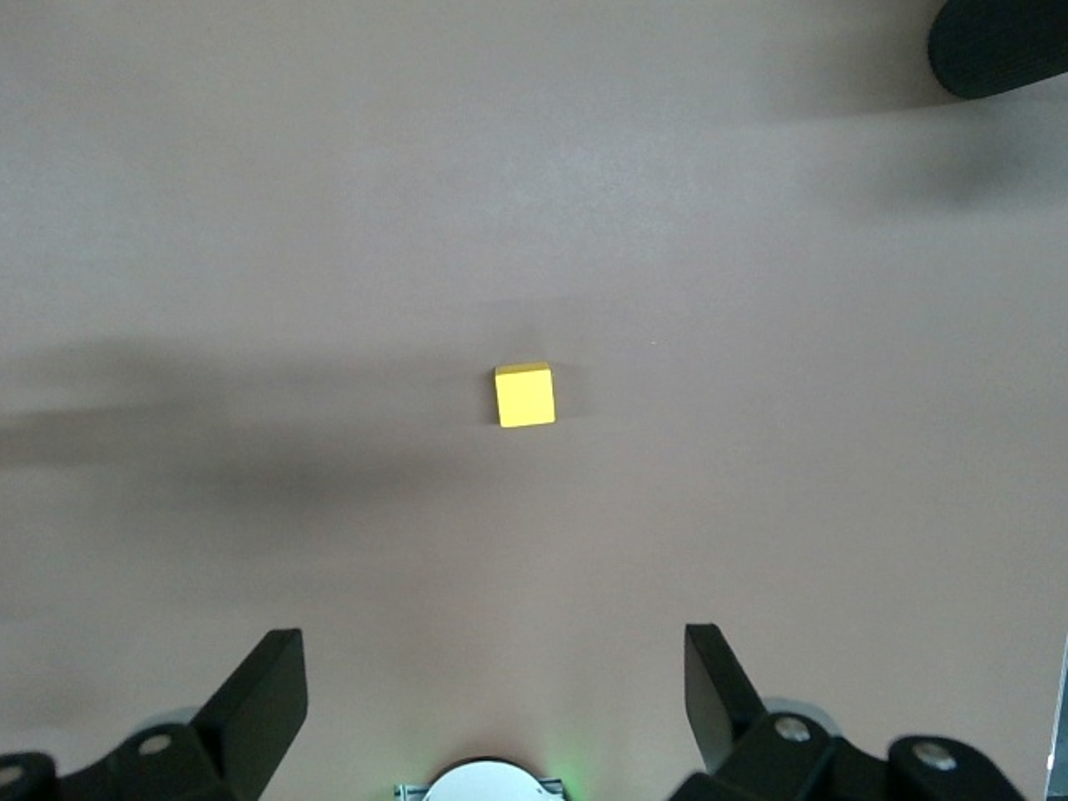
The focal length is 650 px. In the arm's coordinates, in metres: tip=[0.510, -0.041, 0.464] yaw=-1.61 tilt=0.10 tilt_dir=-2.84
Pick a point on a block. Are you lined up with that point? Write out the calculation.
Block: pixel (526, 396)
Spot straight below the gripper: (506, 372)
Gap right in the picture ≈ 0.018 m
Gap up in the picture ≈ -0.020 m
Picture right, in the arm's axes = (cos(yaw), sin(yaw)) = (cos(-1.61), sin(-1.61)) = (-0.039, -0.999)
Picture up, in the arm's axes = (-sin(yaw), cos(yaw)) = (0.999, -0.039)
Move = gap right · picture right + gap up · picture up = 0.018 · (-0.039, -0.999) + (-0.020) · (0.999, -0.039) = (-0.021, -0.017) m
Goal = tip + move = (0.510, -0.041) + (-0.021, -0.017) = (0.489, -0.058) m
Distance to move = √((-0.021)² + (-0.017)²) = 0.027 m
Lined up (within 0.02 m)? 0.027 ≥ 0.02, so no
